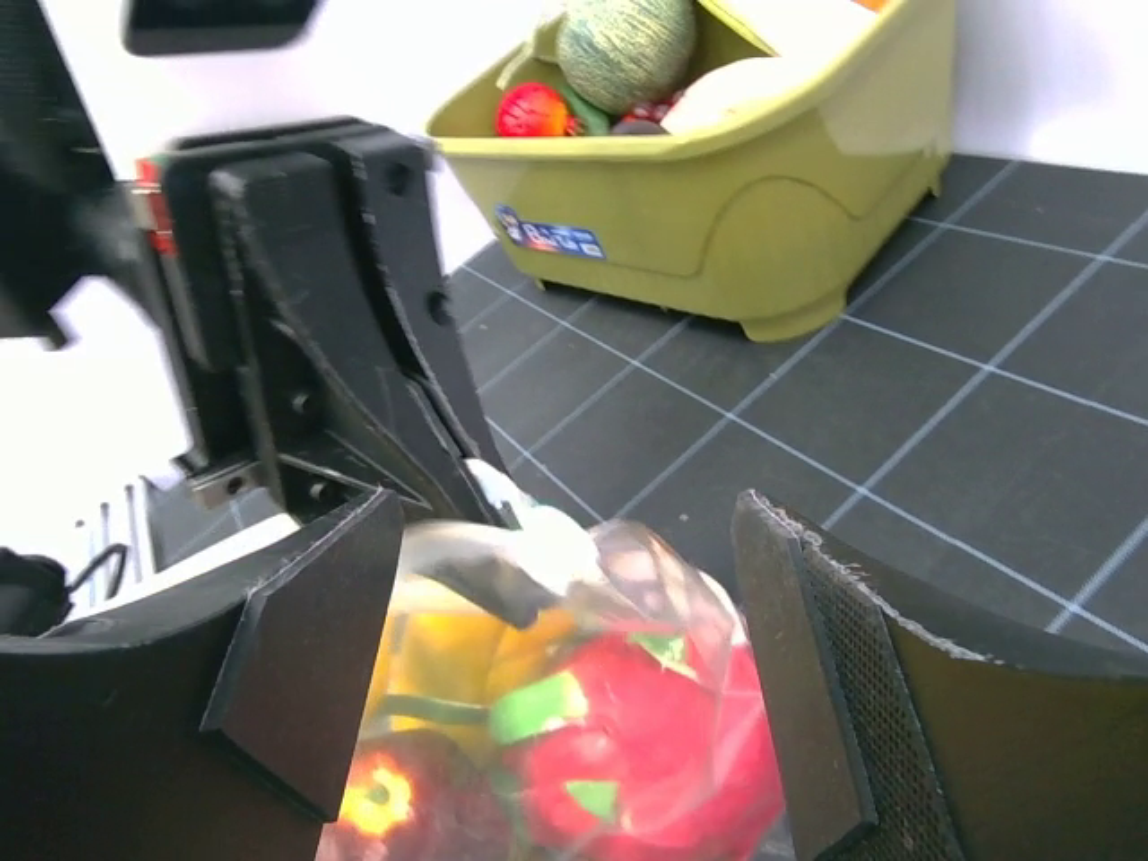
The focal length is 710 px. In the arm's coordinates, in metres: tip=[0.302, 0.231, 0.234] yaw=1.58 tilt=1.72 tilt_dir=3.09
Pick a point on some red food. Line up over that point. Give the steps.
Red food: at (691, 745)
Where the gripper would land: (723, 768)
Gap right in the image ≈ -0.008 m
Gap up in the image ≈ 0.006 m
Image right, in the arm's axes = (cos(yaw), sin(yaw)) = (cos(1.58), sin(1.58)) = (-0.009, 1.000)
Image up, in the arm's axes = (-sin(yaw), cos(yaw)) = (-1.000, -0.009)
Move = gap right × image right + gap up × image up = -0.008 × (-0.009, 1.000) + 0.006 × (-1.000, -0.009) = (-0.006, -0.008) m
Goal = tip + move = (0.302, 0.231) + (-0.006, -0.008) = (0.296, 0.223) m
Distance to move = √((-0.006)² + (-0.008)²) = 0.010 m
Lined up already (within 0.02 m)? 0.010 < 0.02, so yes
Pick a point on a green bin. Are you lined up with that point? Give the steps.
Green bin: at (747, 219)
Where the gripper would land: (723, 768)
Gap right in the image ≈ 0.069 m
Gap up in the image ≈ 0.287 m
Image right, in the arm's axes = (cos(yaw), sin(yaw)) = (cos(1.58), sin(1.58)) = (-0.009, 1.000)
Image up, in the arm's axes = (-sin(yaw), cos(yaw)) = (-1.000, -0.009)
Move = gap right × image right + gap up × image up = 0.069 × (-0.009, 1.000) + 0.287 × (-1.000, -0.009) = (-0.288, 0.066) m
Goal = tip + move = (0.302, 0.231) + (-0.288, 0.066) = (0.014, 0.297) m
Distance to move = √((-0.288)² + 0.066²) = 0.295 m
Lined up (within 0.02 m)? 0.295 ≥ 0.02, so no
